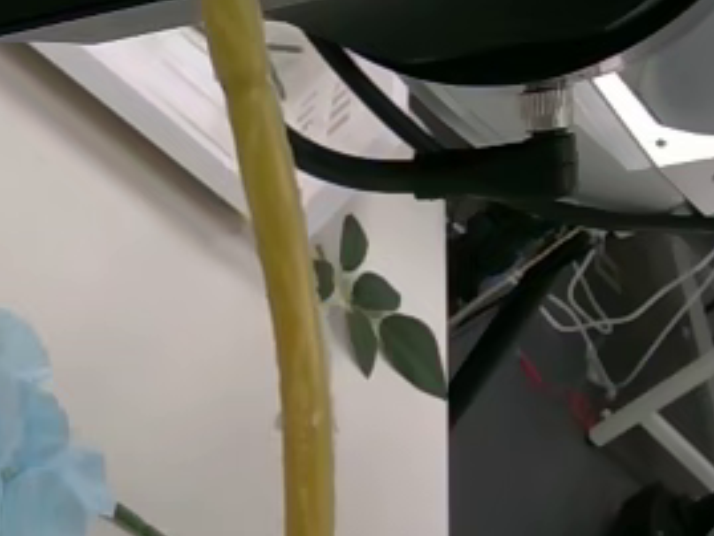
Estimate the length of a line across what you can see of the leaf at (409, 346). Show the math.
Real span: about 5.8 cm
Edge pixels: (399, 315), (424, 391)
Span in pixels = sqrt((424 - 399)^2 + (391 - 315)^2) = 80 px
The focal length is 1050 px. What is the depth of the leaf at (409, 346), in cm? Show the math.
Distance = focal length * real span / span in pixels = 1050 * 5.8 / 80 = 76.1 cm
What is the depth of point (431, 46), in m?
0.143
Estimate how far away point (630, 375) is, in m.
3.206
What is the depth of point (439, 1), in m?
0.126
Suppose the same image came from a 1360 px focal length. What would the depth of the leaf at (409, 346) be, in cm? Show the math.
Distance = focal length * real span / span in pixels = 1360 * 5.8 / 80 = 98.6 cm
